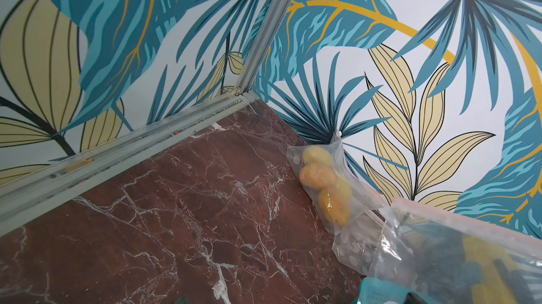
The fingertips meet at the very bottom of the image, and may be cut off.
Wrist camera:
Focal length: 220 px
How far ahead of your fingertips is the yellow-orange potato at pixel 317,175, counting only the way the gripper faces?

412 mm

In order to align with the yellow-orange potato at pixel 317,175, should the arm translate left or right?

Right

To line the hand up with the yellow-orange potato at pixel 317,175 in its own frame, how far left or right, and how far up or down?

Right 52 mm, down 142 mm

